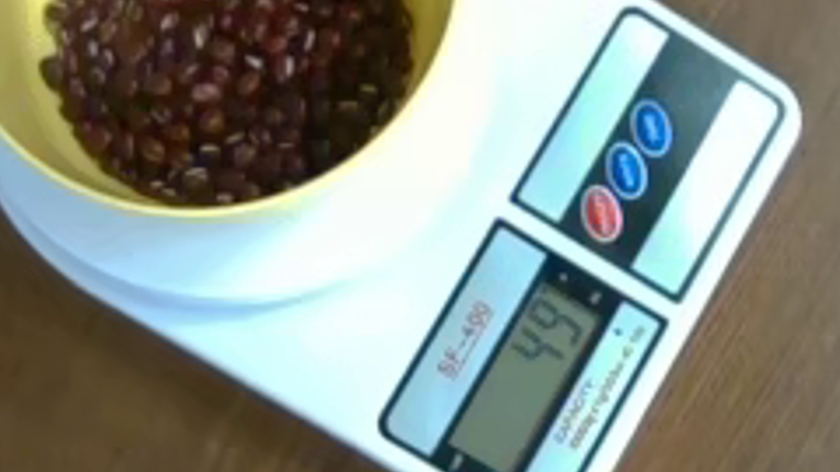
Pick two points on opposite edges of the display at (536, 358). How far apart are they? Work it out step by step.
Actual size ≈ 5.1 cm
Opposite edges: (480, 460), (570, 298)
Size in the image = sqrt((570 - 480)^2 + (460 - 298)^2) = 185 px
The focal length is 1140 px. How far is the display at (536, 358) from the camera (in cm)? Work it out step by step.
Distance from the camera = focal length * actual size / size in the image = 1140 * 5.1 / 185 = 31.4 cm
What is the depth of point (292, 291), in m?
0.299
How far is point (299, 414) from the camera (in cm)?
30.8
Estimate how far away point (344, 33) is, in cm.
29.1
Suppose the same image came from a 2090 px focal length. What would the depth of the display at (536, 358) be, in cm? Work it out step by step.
Distance from the camera = focal length * actual size / size in the image = 2090 * 5.1 / 185 = 57.6 cm
